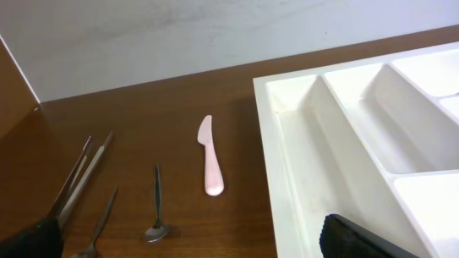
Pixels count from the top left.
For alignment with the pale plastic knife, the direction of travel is right.
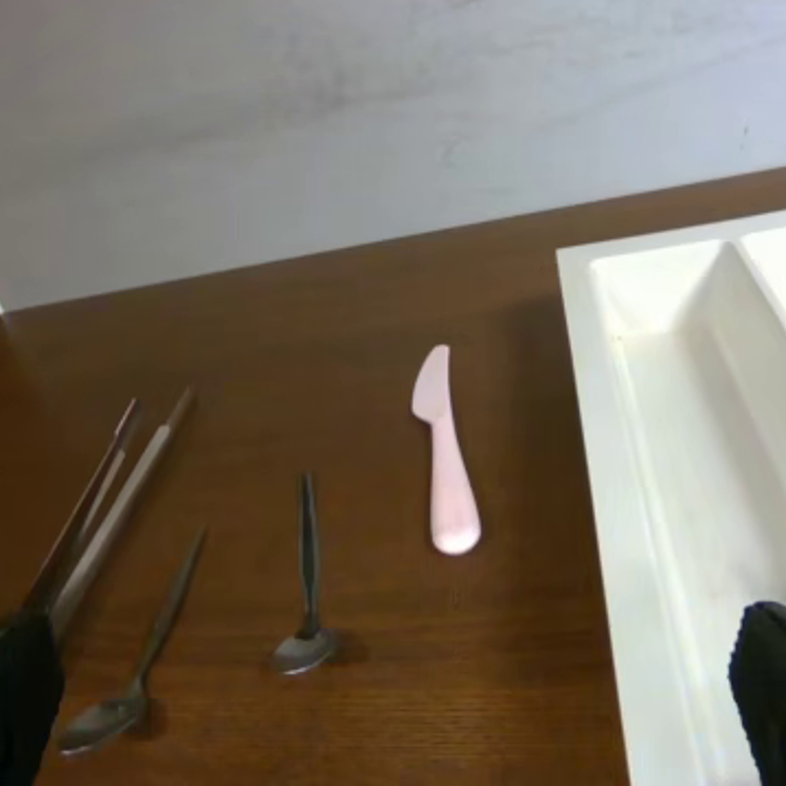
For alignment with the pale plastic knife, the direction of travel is right.
